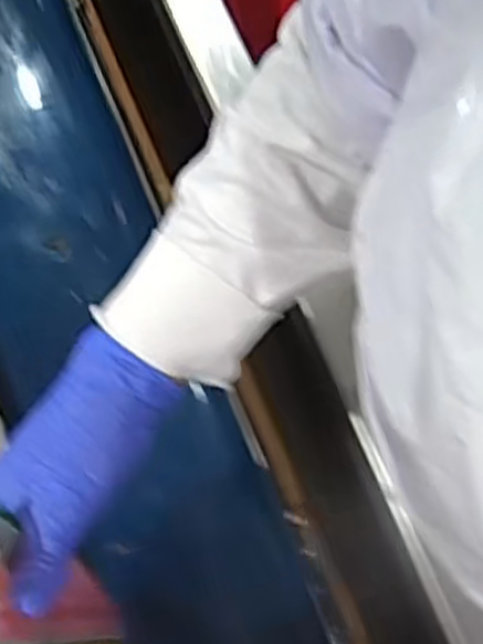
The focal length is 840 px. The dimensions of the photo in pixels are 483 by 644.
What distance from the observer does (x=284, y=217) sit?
392 mm

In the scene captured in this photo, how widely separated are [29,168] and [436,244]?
466 mm

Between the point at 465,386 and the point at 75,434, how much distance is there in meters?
0.22

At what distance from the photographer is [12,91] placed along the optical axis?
2.175 feet

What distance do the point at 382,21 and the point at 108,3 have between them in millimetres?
878

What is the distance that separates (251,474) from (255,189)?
23.8 centimetres

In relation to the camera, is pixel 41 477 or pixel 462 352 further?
pixel 41 477

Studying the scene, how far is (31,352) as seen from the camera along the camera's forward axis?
1.880 ft

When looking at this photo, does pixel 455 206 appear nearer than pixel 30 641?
Yes

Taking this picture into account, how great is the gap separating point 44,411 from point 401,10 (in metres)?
0.23

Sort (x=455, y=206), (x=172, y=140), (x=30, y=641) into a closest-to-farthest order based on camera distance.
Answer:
(x=455, y=206) < (x=30, y=641) < (x=172, y=140)

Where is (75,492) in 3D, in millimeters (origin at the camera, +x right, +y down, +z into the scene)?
(-75, 78, 384)

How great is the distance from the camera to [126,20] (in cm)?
112.2

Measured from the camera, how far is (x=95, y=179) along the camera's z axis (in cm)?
63.7

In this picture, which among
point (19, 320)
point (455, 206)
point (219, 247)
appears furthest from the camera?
point (19, 320)

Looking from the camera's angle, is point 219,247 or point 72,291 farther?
point 72,291

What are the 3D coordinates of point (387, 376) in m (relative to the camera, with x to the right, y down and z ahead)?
(0.049, 0.018, 0.281)

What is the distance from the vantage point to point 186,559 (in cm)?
52.6

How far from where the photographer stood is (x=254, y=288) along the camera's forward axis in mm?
398

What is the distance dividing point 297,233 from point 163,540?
22.9 centimetres

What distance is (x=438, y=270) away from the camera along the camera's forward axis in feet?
0.71

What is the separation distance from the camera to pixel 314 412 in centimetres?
88.8

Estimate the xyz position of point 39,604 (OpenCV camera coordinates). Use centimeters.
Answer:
(-8.5, 12.0, 35.3)
